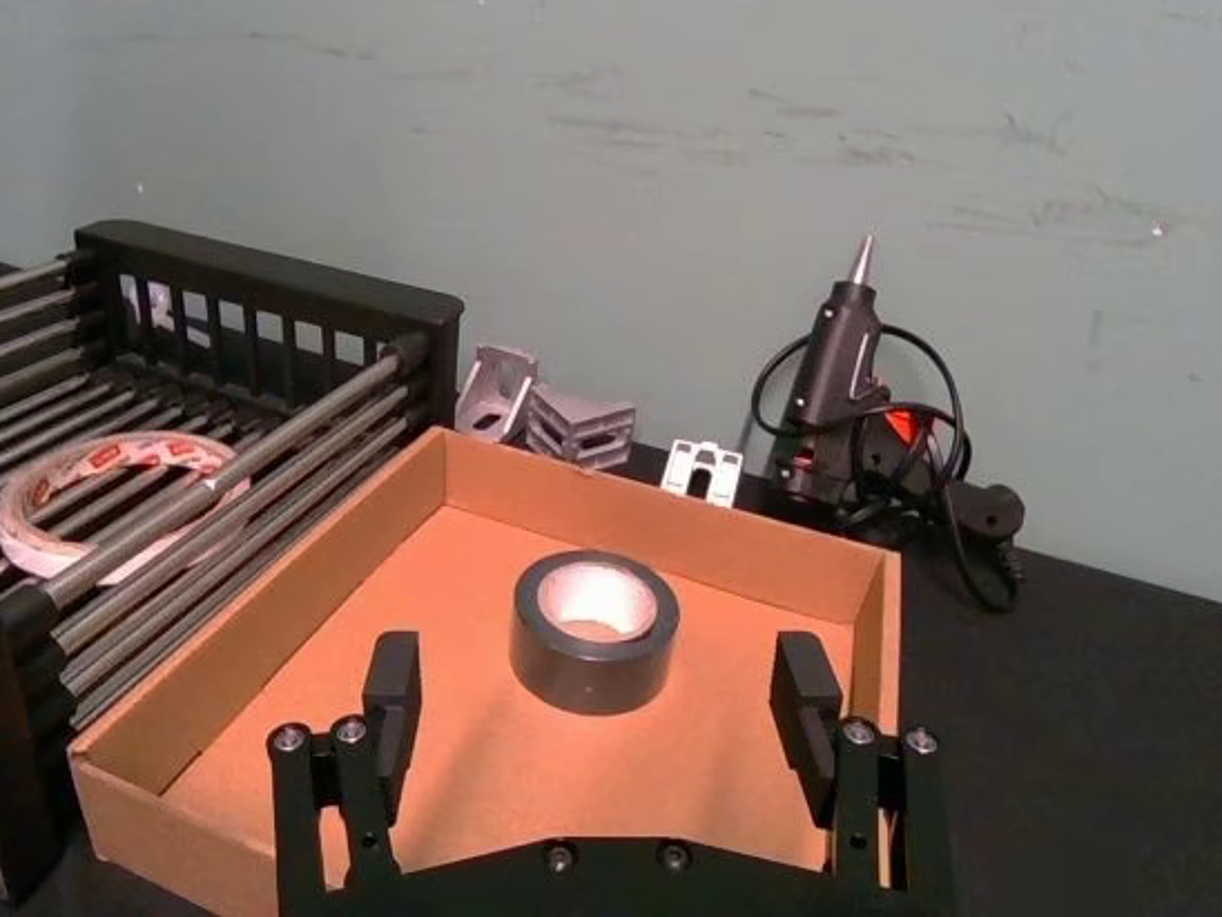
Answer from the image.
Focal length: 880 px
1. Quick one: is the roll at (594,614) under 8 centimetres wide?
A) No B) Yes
B) Yes
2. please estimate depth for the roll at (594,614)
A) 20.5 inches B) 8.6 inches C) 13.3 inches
C) 13.3 inches
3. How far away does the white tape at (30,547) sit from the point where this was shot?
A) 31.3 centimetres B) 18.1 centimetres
A) 31.3 centimetres
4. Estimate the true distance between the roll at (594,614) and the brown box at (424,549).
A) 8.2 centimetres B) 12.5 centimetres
A) 8.2 centimetres
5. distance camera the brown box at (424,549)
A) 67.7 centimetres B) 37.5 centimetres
B) 37.5 centimetres
